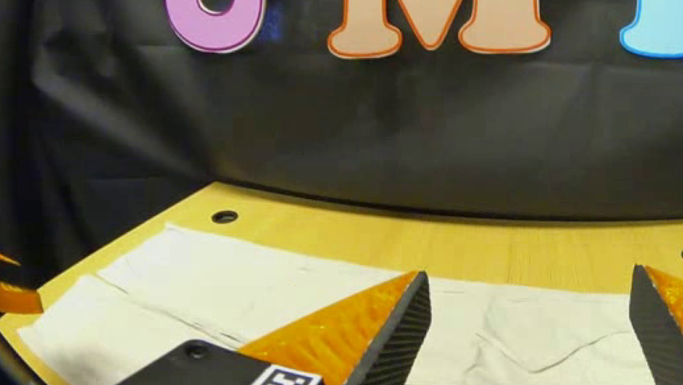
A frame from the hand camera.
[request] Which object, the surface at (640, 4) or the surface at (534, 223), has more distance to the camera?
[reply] the surface at (534, 223)
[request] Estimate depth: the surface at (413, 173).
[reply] 69.8 cm
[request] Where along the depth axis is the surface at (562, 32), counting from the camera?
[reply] 50.4 cm
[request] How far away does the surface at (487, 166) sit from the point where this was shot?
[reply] 64.0 cm
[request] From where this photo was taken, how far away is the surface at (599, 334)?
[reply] 40.6 cm
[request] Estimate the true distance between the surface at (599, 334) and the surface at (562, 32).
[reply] 48.0 cm
